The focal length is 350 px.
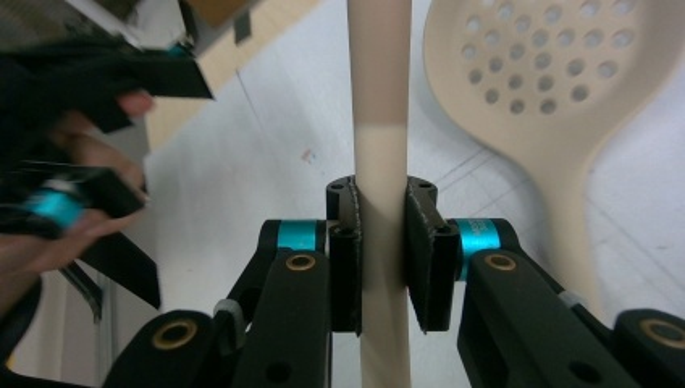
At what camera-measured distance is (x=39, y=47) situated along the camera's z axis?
0.187 meters

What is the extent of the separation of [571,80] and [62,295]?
1.914 meters

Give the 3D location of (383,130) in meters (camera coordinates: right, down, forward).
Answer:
(0.010, -0.015, 0.084)

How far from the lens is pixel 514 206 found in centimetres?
16.3

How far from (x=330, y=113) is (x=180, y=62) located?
0.328ft

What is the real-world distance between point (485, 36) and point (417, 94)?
0.168 ft

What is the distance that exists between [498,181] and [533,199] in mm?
18

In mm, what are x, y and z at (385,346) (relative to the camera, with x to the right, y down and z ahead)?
(12, 42, 96)

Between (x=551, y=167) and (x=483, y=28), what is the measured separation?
75 millimetres

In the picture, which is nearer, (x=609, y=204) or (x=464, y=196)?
(x=609, y=204)

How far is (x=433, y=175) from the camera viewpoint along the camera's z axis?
188mm

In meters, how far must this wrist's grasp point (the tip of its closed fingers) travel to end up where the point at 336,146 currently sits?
0.120

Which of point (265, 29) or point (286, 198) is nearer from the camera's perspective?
point (286, 198)

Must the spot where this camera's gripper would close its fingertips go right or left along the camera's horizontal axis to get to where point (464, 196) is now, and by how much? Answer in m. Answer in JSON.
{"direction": "right", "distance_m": 0.052}

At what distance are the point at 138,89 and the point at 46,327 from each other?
1.735 m

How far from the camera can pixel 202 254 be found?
0.247 m

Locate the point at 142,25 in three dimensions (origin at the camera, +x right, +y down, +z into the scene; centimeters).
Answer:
(-108.2, -90.8, 188.6)

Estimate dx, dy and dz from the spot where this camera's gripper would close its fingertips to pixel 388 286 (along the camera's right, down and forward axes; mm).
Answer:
(3, 19, -18)

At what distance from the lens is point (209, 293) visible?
231 mm

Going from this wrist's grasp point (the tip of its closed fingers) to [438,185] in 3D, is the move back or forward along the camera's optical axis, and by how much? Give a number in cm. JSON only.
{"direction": "forward", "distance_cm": 7.2}

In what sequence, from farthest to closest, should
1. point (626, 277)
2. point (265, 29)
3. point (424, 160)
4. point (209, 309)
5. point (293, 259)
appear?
1. point (265, 29)
2. point (209, 309)
3. point (424, 160)
4. point (626, 277)
5. point (293, 259)

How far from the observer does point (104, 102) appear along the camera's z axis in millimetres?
185

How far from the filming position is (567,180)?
0.147m

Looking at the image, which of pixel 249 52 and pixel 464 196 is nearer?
pixel 464 196

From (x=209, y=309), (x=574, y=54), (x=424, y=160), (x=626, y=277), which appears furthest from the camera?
(x=209, y=309)

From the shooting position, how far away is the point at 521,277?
63 millimetres

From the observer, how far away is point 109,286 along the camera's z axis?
135.3cm
